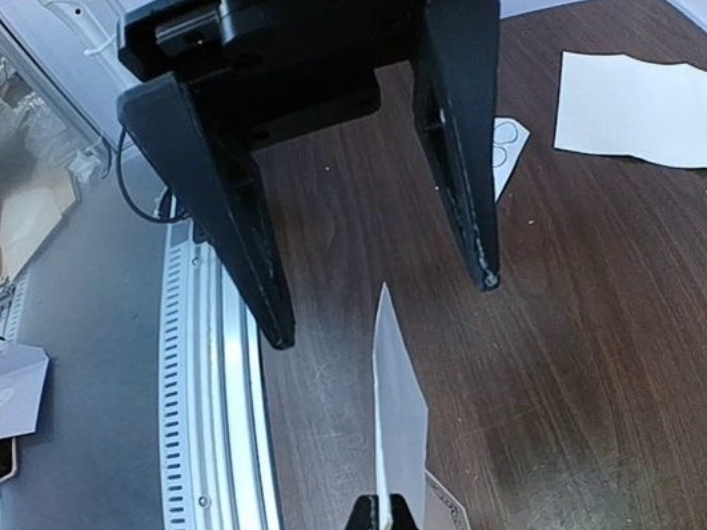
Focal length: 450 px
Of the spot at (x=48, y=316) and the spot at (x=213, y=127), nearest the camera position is the spot at (x=213, y=127).
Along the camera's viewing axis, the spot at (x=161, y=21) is 4.1 in out.
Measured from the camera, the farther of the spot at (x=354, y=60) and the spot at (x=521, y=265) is the spot at (x=521, y=265).
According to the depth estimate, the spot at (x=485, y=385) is 13.7 in from the camera.
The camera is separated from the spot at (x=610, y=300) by 13.6 in.
